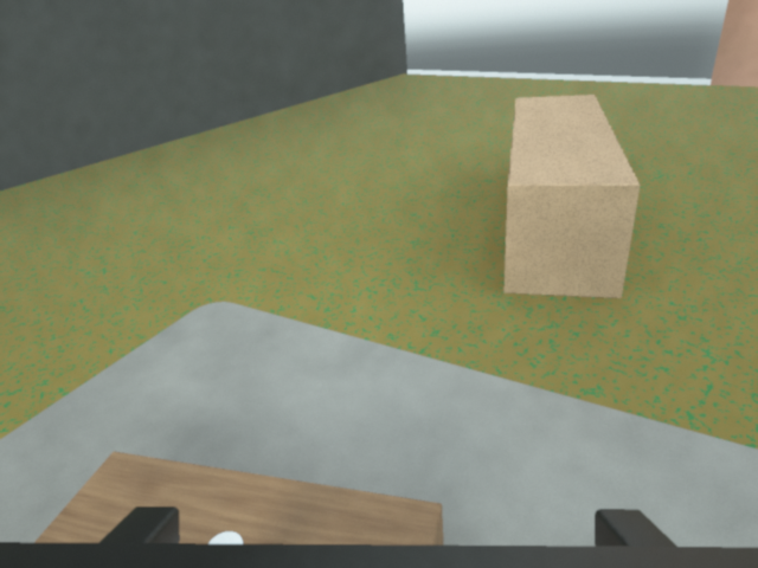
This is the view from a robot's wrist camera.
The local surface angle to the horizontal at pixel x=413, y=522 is 0°.
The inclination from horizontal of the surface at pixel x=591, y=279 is 90°.
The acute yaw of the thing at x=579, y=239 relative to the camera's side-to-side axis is 76°.
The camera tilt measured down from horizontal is 30°.
